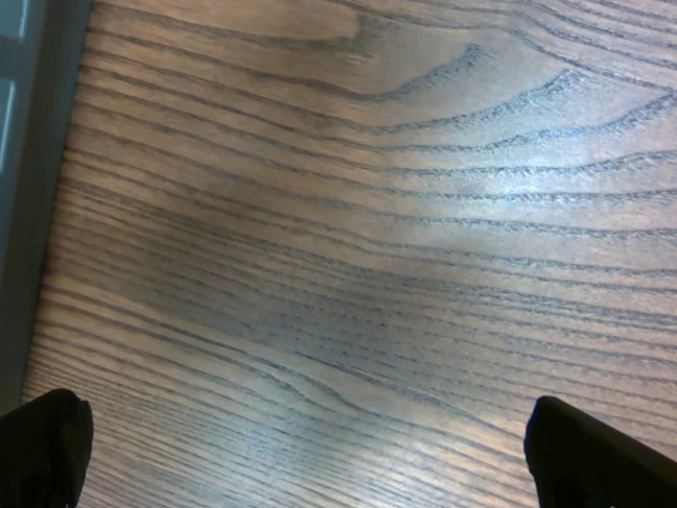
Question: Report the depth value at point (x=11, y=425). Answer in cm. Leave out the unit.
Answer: 7.1

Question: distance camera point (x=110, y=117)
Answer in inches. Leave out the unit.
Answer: 6.4

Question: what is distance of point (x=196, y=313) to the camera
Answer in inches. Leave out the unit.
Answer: 6.9

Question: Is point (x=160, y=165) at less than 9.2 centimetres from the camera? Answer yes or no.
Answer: no

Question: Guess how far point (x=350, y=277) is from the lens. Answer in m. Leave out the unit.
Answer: 0.168

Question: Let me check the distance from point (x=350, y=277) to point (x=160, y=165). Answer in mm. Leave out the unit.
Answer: 81

